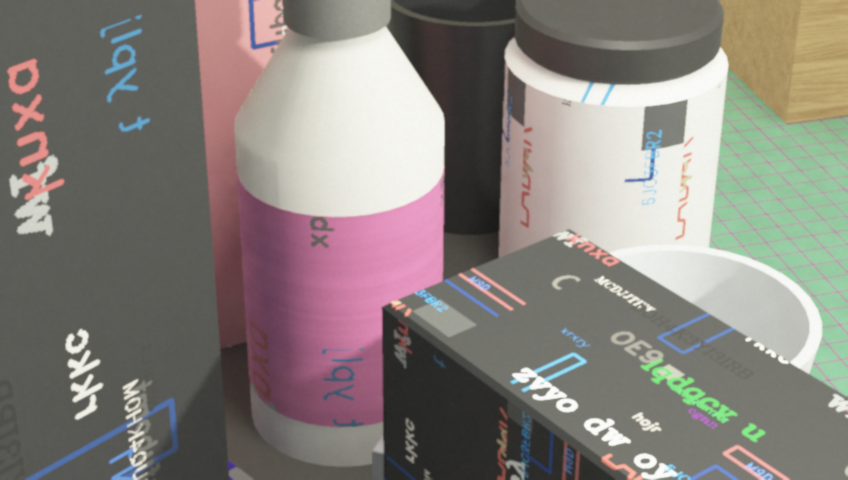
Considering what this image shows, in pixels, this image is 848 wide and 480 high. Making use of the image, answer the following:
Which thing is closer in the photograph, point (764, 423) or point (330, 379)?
point (764, 423)

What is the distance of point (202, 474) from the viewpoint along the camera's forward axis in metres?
0.265

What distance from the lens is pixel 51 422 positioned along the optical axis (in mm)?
236

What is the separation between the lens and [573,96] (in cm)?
53.0

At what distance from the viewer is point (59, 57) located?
214mm

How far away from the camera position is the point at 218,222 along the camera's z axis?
0.538 metres

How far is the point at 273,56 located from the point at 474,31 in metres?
0.121

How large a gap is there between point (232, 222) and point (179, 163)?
305mm

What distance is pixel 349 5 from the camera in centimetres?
44.9

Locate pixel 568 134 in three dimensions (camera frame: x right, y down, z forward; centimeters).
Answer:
(4.6, -3.4, 53.6)

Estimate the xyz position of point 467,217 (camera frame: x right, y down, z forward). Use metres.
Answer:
(0.016, -0.008, 0.623)

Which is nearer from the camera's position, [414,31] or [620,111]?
[620,111]

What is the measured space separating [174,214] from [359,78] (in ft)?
0.730

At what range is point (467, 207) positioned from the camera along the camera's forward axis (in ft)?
2.034

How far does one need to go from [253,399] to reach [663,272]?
0.136 meters

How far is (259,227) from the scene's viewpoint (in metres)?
0.477
